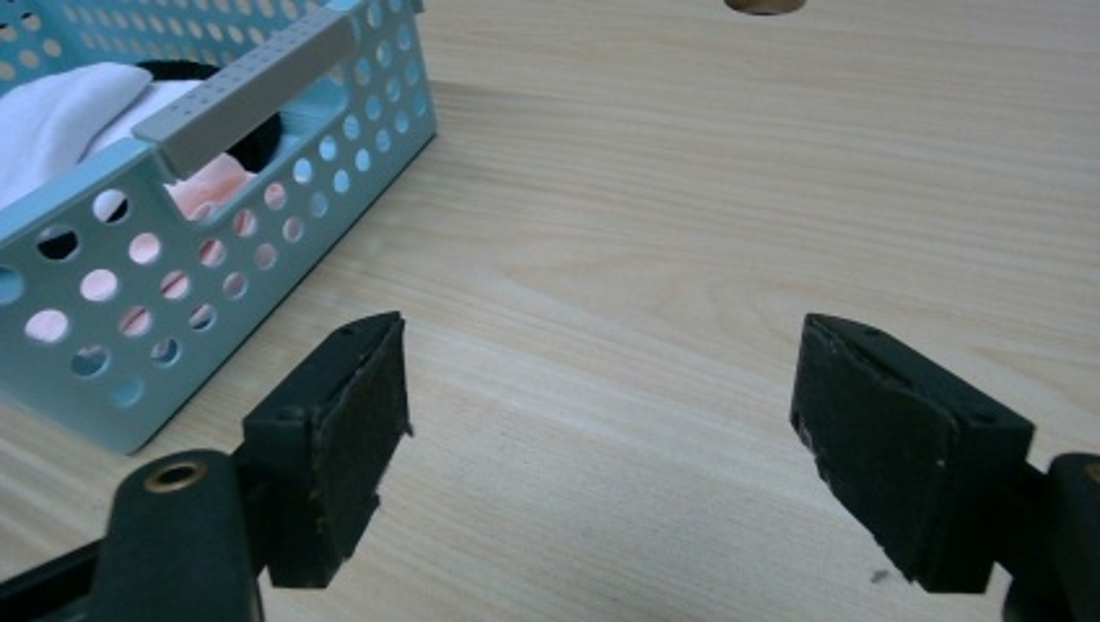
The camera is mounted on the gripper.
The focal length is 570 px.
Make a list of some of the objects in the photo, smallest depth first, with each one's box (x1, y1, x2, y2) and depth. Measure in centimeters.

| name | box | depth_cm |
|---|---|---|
| blue plastic basket | [0, 0, 436, 451] | 15.4 |
| white cloth | [0, 62, 150, 210] | 22.5 |
| pink cloth | [26, 153, 283, 342] | 22.6 |
| black cloth | [138, 60, 283, 174] | 26.4 |

